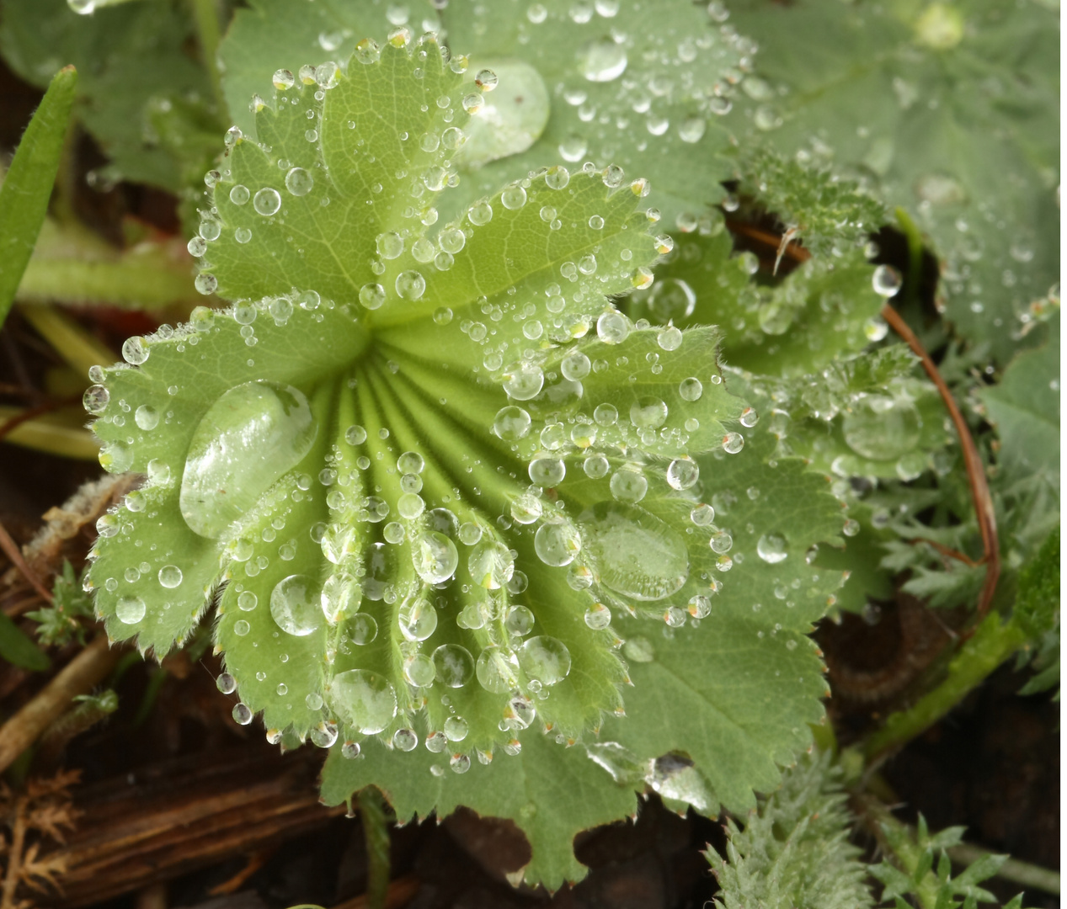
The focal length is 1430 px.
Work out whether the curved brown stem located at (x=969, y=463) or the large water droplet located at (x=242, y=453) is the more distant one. The curved brown stem.
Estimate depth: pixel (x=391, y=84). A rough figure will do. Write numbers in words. Ninety-three millimetres.
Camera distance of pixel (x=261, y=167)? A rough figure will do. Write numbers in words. Ninety-three millimetres.
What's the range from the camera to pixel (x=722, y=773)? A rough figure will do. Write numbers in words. One hundred five millimetres.
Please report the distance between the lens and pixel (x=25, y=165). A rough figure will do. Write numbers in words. One hundred six millimetres.
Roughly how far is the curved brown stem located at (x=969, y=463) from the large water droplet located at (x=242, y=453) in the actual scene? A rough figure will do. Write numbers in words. Sixty-three millimetres.
